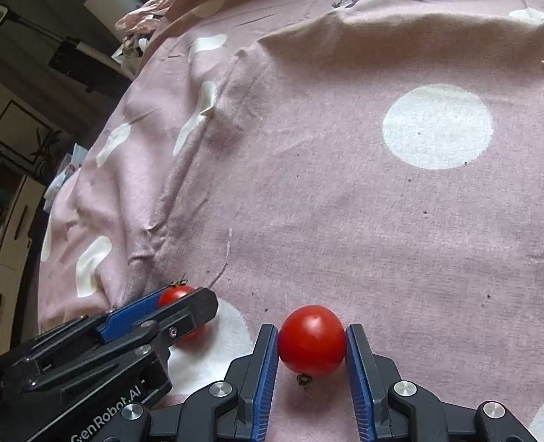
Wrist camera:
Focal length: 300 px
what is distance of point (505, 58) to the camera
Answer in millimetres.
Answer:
132
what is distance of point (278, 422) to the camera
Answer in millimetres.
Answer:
114
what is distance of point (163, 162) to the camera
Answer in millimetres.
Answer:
249
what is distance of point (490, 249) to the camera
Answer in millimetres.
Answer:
108
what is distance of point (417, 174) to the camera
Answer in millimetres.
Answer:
145
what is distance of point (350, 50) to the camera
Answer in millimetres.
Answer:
193
